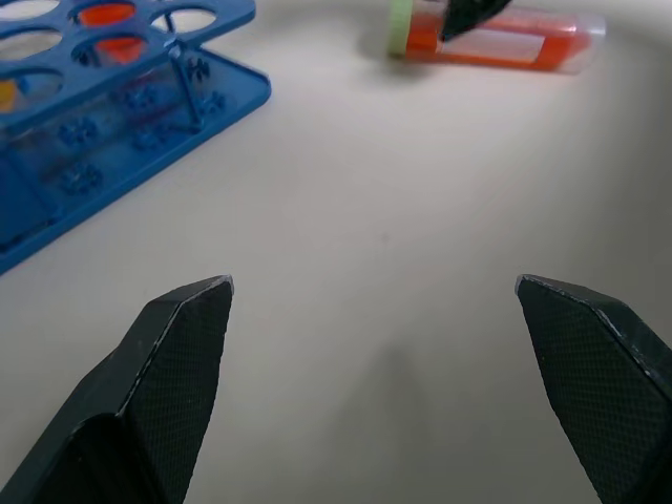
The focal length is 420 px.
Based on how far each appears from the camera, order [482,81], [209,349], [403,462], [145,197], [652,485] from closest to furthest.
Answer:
[652,485]
[209,349]
[403,462]
[145,197]
[482,81]

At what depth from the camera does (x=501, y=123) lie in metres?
0.20

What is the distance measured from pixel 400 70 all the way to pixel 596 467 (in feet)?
0.68

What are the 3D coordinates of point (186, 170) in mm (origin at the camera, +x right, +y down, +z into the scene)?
(-66, -37, 184)

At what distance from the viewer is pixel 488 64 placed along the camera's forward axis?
231 millimetres

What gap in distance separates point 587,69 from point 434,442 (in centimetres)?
21.9

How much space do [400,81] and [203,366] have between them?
189 millimetres

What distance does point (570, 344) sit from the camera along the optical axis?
78mm

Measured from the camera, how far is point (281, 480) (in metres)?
0.10

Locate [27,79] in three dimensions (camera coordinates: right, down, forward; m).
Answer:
(-0.127, -0.072, 0.168)

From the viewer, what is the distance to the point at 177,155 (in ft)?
0.61

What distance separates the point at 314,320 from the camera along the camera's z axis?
0.13 metres

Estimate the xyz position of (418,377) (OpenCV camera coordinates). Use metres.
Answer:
(0.024, 0.037, 0.123)

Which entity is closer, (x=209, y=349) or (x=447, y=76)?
(x=209, y=349)

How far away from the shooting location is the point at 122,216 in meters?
0.17

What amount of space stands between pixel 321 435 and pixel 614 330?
2.95 inches

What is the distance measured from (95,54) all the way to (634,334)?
0.20 meters

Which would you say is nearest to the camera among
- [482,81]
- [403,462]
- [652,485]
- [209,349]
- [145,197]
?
[652,485]

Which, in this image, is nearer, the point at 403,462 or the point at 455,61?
the point at 403,462

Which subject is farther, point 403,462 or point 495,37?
point 495,37

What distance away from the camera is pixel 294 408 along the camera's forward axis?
114mm

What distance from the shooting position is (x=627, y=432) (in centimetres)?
6.3

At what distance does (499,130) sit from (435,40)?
0.07 meters
